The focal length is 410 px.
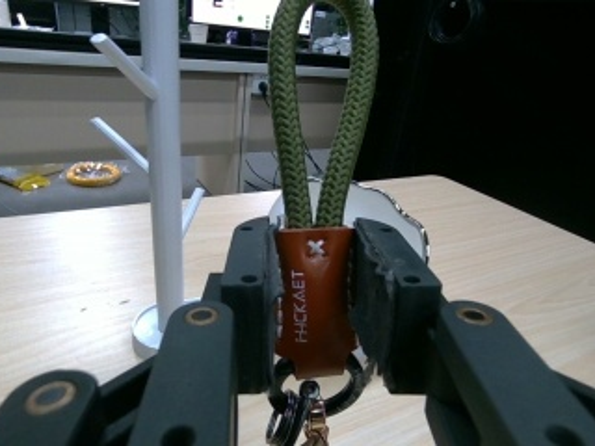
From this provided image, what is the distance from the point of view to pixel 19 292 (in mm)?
335

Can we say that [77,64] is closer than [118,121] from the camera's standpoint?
Yes

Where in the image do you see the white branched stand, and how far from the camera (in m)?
[162,158], 0.234 m

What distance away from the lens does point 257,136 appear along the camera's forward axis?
5.523ft

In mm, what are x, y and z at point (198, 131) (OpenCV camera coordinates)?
(-393, -363, 1575)

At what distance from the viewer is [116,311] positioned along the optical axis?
332 millimetres

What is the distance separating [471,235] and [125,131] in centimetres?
129.7

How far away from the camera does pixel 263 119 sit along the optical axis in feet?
5.434

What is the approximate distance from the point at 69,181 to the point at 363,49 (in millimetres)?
2196

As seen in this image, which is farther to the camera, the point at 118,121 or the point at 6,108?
the point at 118,121

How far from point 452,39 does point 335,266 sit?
137.4cm

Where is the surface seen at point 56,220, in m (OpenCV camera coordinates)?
(-0.279, -0.003, 0.454)

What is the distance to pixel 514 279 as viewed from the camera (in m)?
0.456

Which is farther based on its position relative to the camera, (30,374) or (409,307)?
(30,374)

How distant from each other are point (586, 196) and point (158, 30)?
111.9 centimetres

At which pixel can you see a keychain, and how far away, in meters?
(313,287), 0.096 meters

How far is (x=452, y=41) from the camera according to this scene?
1257 mm

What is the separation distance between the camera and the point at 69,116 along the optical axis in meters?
1.341

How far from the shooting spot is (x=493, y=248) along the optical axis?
1.716 ft
